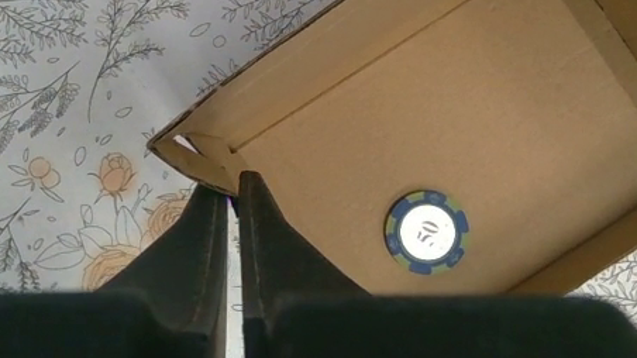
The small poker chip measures 4.0 cm across.
